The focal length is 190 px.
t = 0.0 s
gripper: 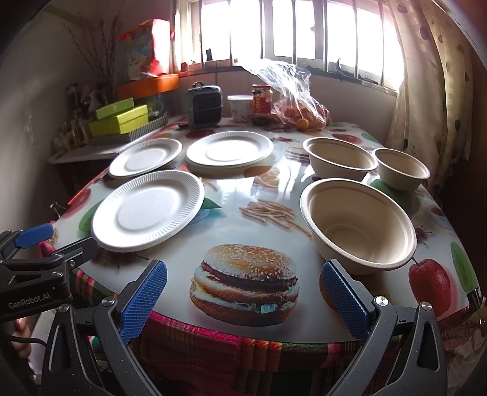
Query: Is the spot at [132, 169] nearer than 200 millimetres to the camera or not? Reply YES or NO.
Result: NO
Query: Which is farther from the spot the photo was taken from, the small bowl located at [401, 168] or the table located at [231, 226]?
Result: small bowl
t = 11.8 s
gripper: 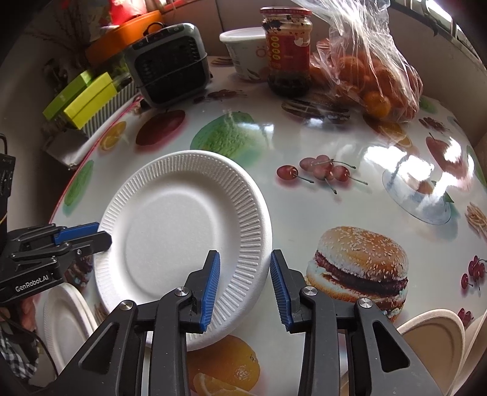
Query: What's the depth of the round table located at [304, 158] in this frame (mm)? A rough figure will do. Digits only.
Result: 170
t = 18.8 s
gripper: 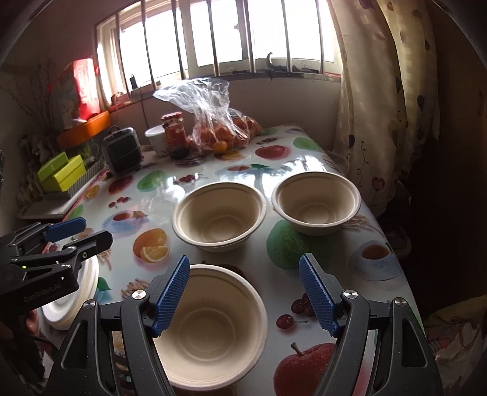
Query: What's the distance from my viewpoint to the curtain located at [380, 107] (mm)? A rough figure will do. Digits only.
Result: 350
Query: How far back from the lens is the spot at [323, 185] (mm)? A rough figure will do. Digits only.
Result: 288
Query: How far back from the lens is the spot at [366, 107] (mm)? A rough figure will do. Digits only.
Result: 383
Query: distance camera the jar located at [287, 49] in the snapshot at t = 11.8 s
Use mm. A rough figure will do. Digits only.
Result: 163
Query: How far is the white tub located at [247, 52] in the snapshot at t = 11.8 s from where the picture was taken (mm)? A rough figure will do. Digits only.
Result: 212
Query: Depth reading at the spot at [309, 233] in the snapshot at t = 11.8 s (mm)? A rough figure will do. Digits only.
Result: 136
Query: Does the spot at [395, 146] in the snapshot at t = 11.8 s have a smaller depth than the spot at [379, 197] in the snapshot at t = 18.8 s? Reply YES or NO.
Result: YES
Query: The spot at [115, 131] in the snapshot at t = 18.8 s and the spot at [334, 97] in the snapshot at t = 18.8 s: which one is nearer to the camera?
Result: spot at [115, 131] in the snapshot at t = 18.8 s
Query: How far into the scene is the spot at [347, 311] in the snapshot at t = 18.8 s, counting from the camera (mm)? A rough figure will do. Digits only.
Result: 63
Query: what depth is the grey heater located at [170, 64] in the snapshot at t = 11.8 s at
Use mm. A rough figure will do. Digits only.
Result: 197
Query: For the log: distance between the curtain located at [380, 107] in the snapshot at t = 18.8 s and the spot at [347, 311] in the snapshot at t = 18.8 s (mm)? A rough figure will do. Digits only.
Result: 537
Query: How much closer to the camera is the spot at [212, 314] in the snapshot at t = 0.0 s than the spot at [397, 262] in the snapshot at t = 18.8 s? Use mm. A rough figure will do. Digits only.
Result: 62
